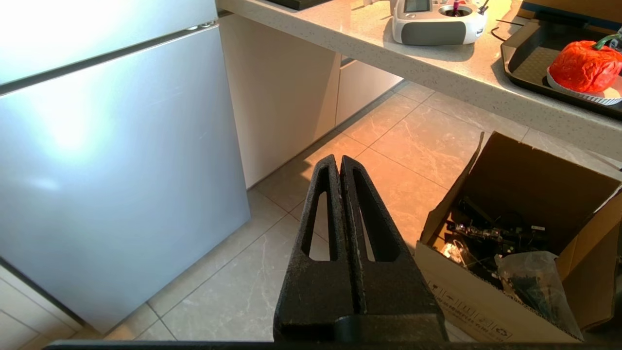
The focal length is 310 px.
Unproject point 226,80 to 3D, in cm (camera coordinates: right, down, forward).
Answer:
(-22.2, -24.9, 81.9)

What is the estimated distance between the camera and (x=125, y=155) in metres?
0.706

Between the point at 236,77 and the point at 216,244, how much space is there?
584 millimetres

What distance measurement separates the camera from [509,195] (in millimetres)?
1061

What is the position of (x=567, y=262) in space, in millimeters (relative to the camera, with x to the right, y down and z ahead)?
(783, 267, 947)

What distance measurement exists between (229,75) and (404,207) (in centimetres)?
83.9

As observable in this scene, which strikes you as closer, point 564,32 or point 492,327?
point 564,32

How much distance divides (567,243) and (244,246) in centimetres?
109.5

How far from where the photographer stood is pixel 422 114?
1684 mm

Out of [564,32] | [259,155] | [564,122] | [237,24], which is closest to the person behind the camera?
[564,122]

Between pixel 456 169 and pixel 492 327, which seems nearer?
pixel 492 327

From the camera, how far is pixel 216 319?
978 mm

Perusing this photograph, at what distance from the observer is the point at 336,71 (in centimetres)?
127.3

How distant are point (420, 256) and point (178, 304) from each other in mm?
769

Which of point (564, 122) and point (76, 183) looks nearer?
point (564, 122)

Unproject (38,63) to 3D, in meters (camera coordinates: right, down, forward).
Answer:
(-0.457, -0.187, 0.521)

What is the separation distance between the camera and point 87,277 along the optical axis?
78.0 centimetres

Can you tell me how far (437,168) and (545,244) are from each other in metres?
0.522

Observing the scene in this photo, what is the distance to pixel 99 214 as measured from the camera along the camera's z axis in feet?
2.382

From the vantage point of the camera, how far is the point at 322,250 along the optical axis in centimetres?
111.4

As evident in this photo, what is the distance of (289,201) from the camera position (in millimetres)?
1291

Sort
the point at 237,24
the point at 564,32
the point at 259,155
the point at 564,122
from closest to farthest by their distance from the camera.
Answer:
the point at 564,122
the point at 564,32
the point at 237,24
the point at 259,155

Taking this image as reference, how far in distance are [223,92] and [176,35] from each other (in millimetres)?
187
